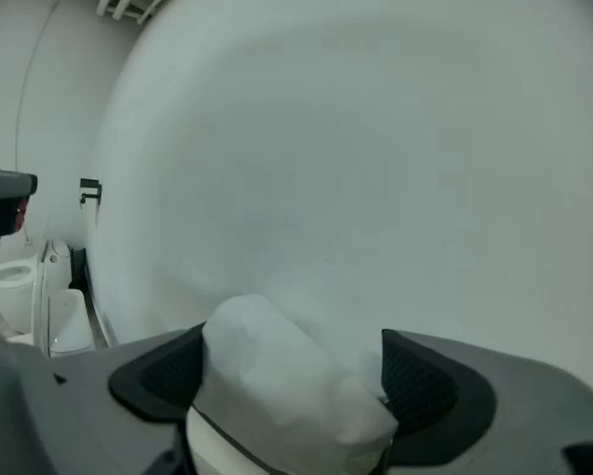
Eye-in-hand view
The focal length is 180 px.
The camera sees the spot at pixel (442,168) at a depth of 10.6 cm.
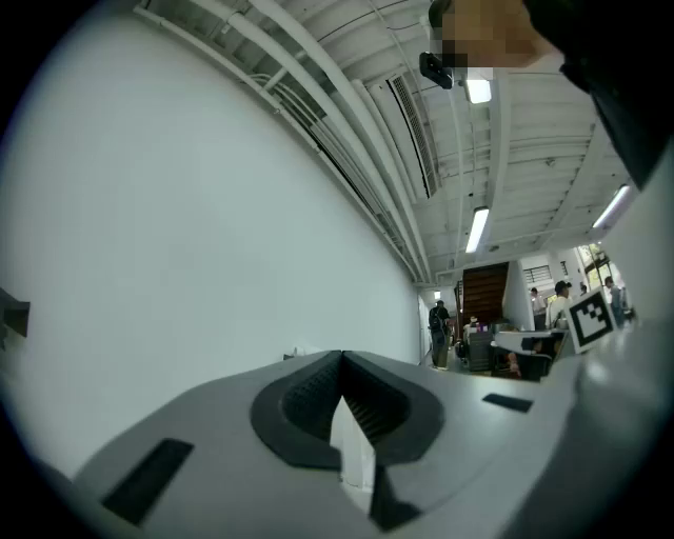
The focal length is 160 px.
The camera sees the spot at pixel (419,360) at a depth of 371.5 cm.
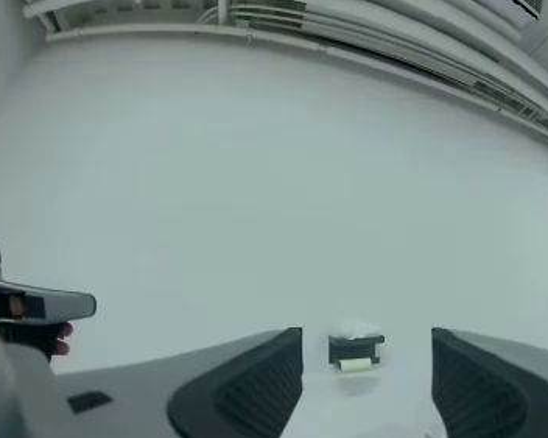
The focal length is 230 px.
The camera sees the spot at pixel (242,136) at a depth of 102.2 cm.
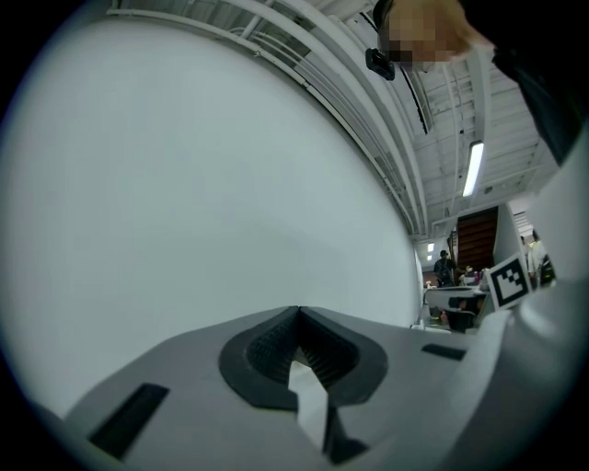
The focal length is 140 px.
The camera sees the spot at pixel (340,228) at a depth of 62.0 cm.
